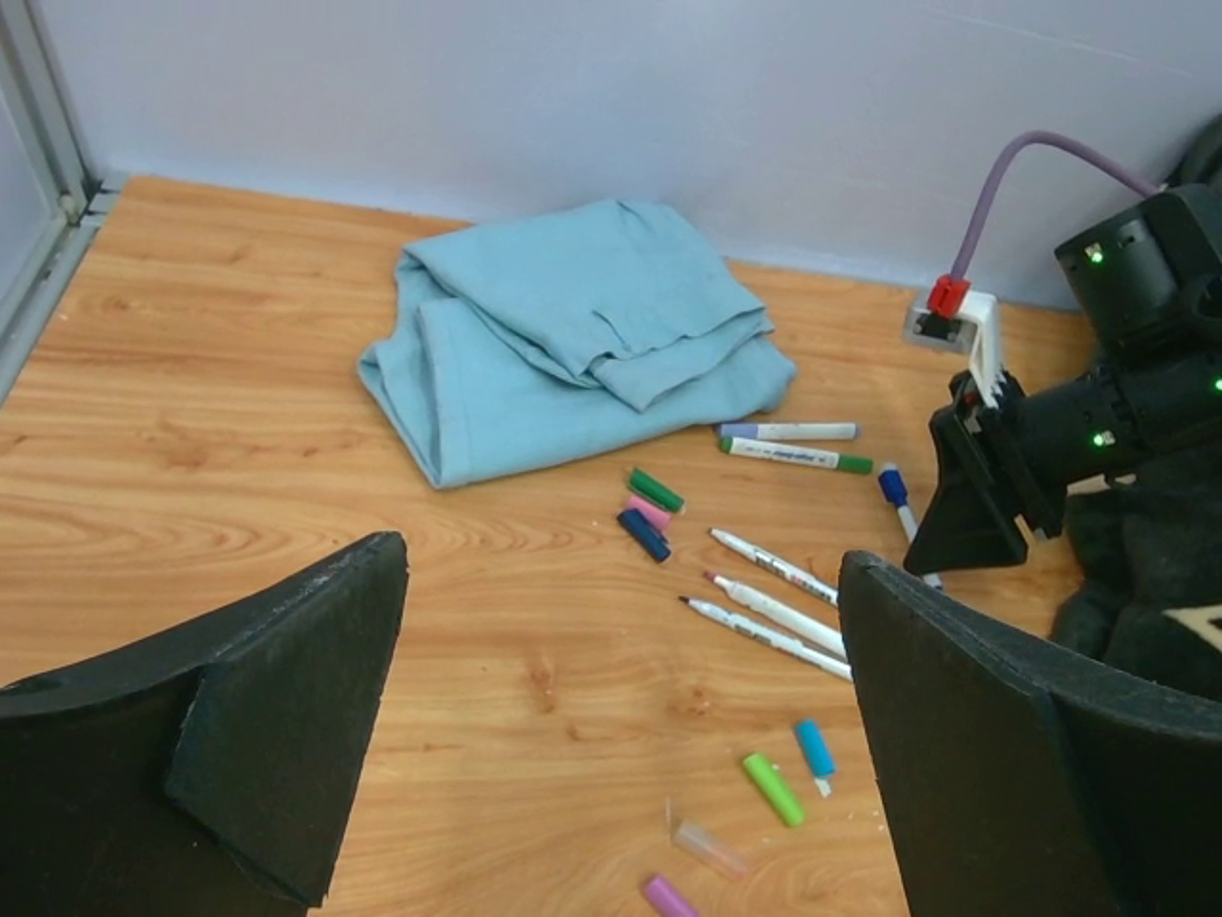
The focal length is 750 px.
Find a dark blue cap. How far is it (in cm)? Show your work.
Pixel: (646, 535)
Edges: (624, 512), (666, 557)
Apparent size = √((666 − 624)² + (557 − 512)²) = 62 px
Real size ≈ 4.0 cm
Distance from the camera = focal length × real size / apparent size = 750 × 4.0 / 62 = 48.4 cm
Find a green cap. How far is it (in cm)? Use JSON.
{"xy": [757, 765], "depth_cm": 40.7}
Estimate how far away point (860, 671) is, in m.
0.134
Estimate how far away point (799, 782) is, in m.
0.417
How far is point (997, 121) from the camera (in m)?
0.653
